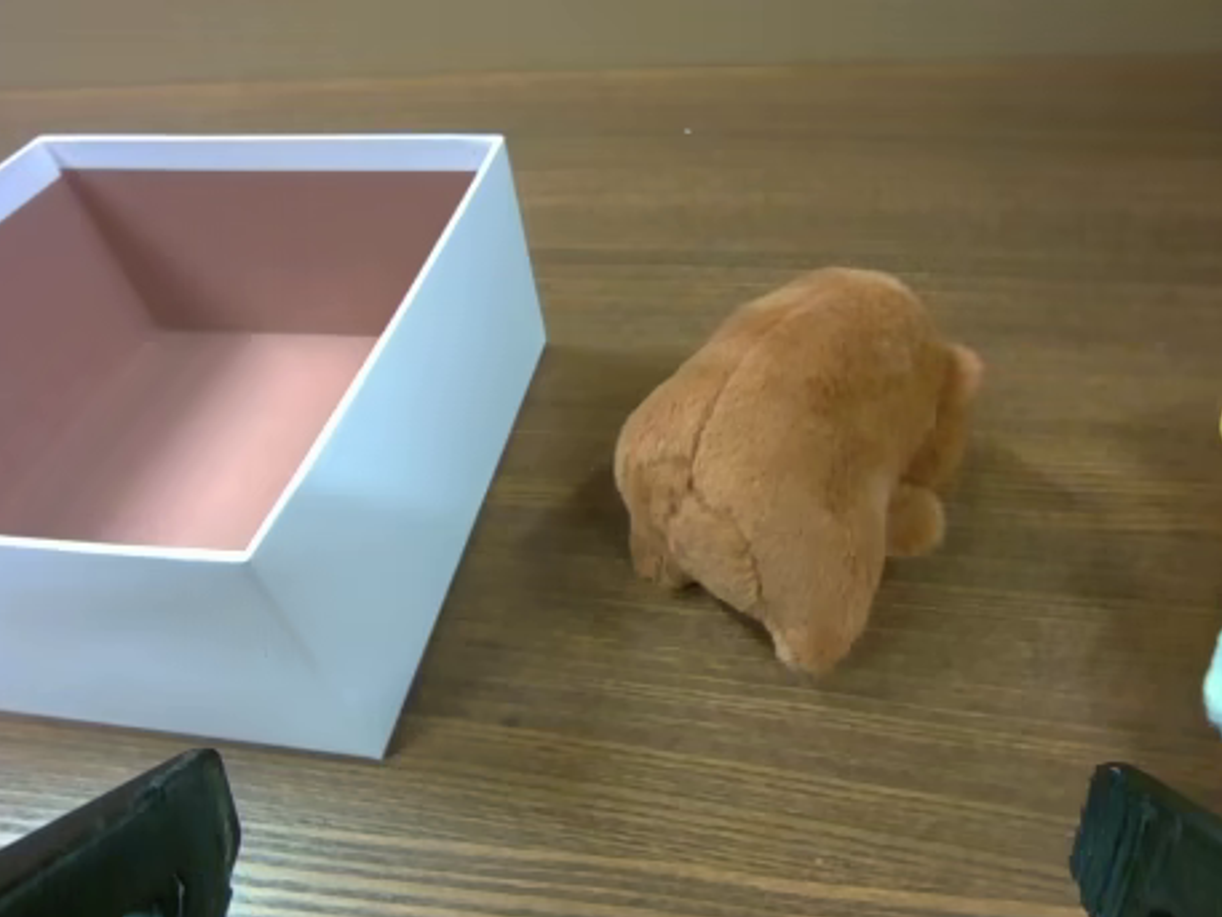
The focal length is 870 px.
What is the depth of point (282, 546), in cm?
19.4
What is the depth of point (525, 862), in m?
0.225
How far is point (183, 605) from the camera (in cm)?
19.9
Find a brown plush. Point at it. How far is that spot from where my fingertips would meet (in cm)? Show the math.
Where the fingertips would meet: pixel (669, 796), depth: about 9.5 cm
Brown plush: pixel (800, 482), depth: about 22.0 cm
Ahead = object depth - fingertip depth = 22.0 - 9.5 = 12.5 cm
Right of the fingertips: about 3.3 cm
Down from the fingertips: about -3.4 cm
Straight-line distance = sqrt(ahead^2 + right^2 + down^2) = sqrt(12.5^2 + 3.3^2 + (-3.4)^2) = 13.4 cm
